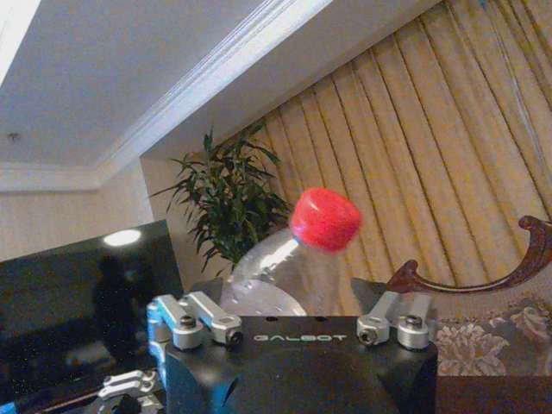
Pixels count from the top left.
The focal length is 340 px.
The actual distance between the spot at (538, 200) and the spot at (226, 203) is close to 1.80m.
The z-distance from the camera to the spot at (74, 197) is 3.04m.
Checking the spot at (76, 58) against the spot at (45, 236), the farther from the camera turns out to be the spot at (45, 236).
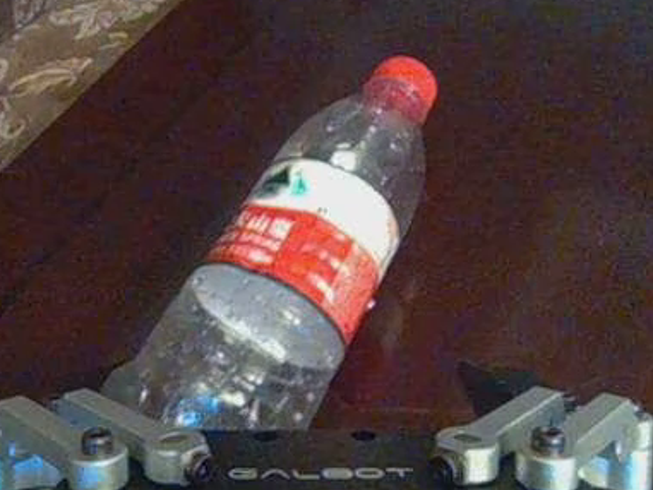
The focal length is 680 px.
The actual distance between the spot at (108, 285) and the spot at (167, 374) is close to 0.11m.
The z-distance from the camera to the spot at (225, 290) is 0.24m.
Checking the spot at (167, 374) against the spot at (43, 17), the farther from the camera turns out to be the spot at (43, 17).
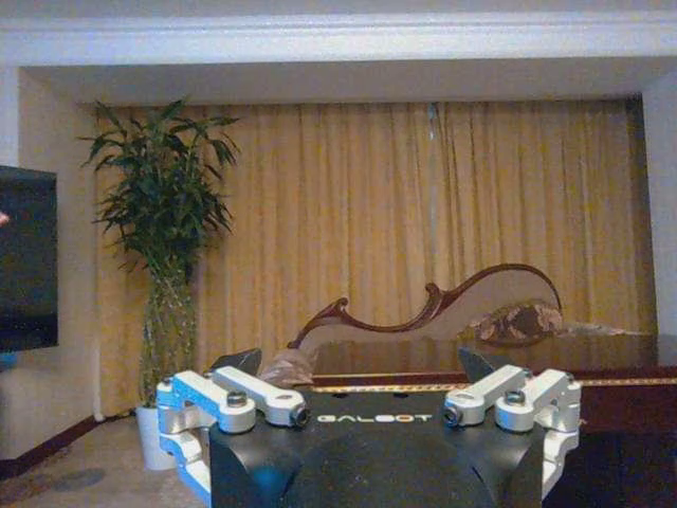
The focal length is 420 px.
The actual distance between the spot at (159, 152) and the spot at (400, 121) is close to 1.71m.
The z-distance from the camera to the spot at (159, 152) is 2.51m.
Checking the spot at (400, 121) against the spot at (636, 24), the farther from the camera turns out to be the spot at (400, 121).
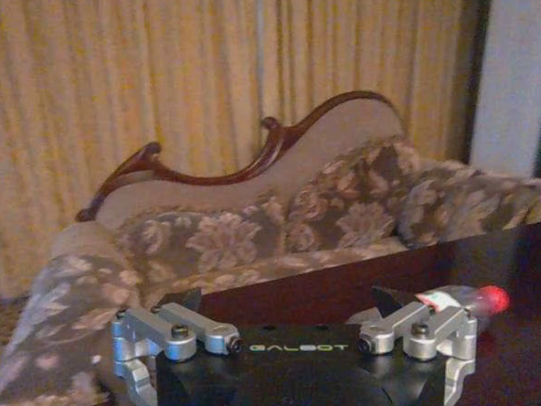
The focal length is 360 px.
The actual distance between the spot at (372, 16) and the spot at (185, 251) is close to 1.97m.
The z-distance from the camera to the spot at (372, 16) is 2.35m.
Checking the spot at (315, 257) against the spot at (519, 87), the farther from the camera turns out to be the spot at (519, 87).
